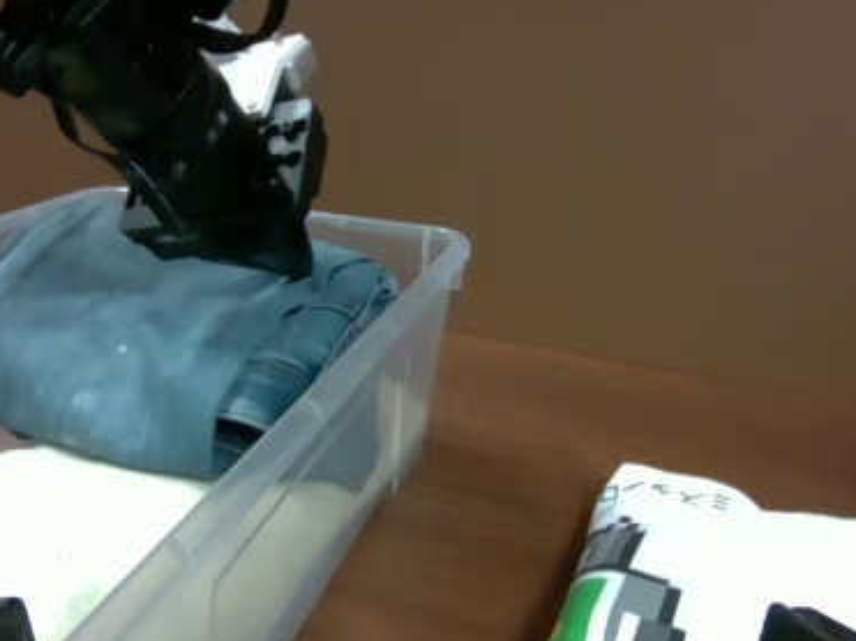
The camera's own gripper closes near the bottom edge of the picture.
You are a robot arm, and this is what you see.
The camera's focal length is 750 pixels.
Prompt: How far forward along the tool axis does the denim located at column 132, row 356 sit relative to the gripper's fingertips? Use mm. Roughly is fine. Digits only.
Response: 264

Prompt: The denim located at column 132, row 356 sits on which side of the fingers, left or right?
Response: left

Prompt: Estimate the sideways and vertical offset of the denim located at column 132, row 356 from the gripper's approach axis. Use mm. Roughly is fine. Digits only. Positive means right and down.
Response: -141, 78

